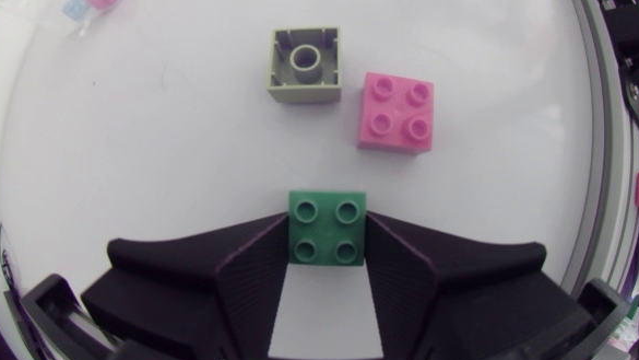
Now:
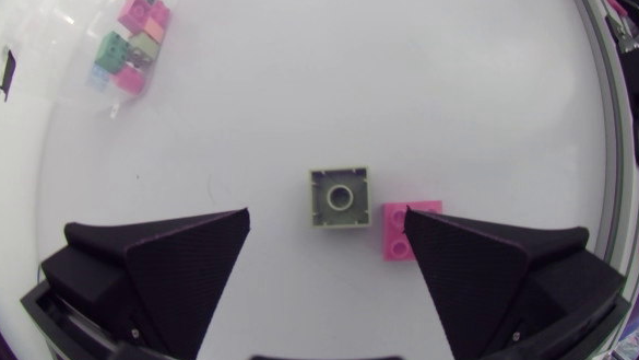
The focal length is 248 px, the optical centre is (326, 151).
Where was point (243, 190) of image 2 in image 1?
[198, 71]
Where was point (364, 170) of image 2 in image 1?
[335, 30]
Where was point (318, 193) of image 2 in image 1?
[280, 52]
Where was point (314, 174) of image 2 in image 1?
[278, 34]
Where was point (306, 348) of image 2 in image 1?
hidden
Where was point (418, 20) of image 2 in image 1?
out of view
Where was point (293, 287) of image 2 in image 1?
[240, 183]
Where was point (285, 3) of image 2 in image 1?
out of view
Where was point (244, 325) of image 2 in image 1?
hidden
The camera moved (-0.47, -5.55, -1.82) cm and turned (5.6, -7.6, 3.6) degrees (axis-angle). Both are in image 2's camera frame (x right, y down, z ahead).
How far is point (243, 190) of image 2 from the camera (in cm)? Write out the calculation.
Same point in image 1: (198, 71)
Lens distortion: too large to triangulate
Depth: about 15.8 cm
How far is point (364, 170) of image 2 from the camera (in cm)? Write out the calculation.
Same point in image 1: (335, 30)
Lens distortion: too large to triangulate
Depth: about 12.6 cm
